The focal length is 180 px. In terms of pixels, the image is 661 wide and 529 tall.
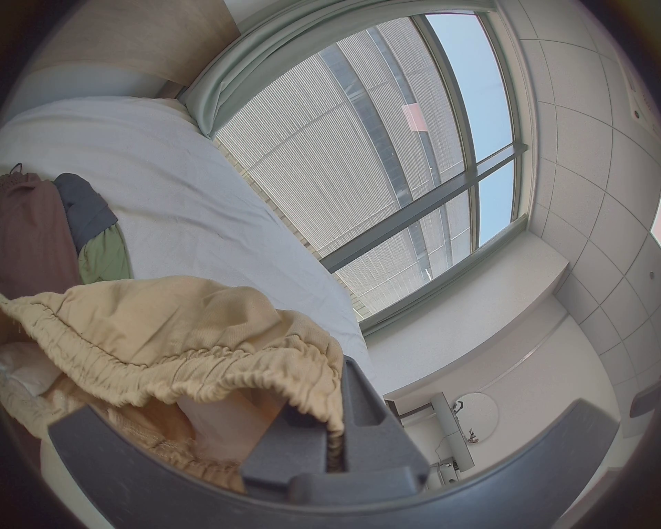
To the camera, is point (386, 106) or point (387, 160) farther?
point (387, 160)

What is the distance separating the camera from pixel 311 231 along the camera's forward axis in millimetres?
1405

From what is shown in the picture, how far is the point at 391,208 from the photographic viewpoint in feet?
4.68

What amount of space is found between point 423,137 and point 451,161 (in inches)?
15.43

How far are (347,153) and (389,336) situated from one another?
74.54 inches

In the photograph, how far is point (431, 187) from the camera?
1374 millimetres

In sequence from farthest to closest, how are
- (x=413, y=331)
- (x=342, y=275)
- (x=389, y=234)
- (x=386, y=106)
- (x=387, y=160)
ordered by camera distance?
(x=413, y=331), (x=342, y=275), (x=389, y=234), (x=387, y=160), (x=386, y=106)

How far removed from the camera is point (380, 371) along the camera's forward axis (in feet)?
5.71

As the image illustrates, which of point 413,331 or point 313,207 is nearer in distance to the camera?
point 313,207

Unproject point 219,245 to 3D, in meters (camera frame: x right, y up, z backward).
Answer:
(-0.335, 0.060, -0.486)

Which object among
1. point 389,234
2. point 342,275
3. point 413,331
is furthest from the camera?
point 413,331

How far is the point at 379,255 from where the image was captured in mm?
1587

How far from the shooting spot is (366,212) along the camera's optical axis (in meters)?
1.41

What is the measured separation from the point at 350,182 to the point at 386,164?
305 mm

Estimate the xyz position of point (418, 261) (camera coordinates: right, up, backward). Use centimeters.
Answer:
(93.3, 3.0, -175.8)

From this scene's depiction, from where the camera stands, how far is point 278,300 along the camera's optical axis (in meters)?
0.62

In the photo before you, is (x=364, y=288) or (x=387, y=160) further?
(x=364, y=288)

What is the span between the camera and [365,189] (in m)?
1.28

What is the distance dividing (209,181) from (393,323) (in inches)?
83.94

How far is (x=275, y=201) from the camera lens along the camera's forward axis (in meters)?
1.18

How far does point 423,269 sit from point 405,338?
807 millimetres

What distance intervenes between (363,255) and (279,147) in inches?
41.62

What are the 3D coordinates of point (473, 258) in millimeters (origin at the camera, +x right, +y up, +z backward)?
(1694, 74, -1751)
